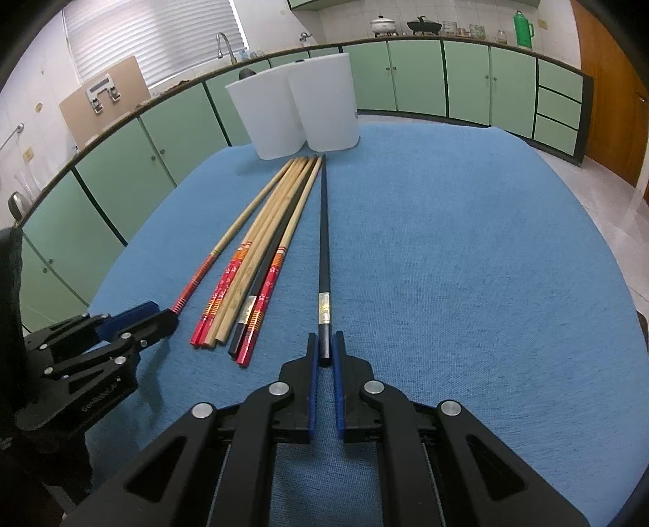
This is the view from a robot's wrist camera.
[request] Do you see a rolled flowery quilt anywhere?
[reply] No.
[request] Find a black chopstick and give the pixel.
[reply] [323, 243]
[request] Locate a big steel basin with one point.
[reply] Not in this picture.
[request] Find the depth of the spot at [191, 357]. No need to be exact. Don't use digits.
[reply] Five inches.
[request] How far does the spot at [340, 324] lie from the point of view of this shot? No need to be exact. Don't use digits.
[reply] Five inches.
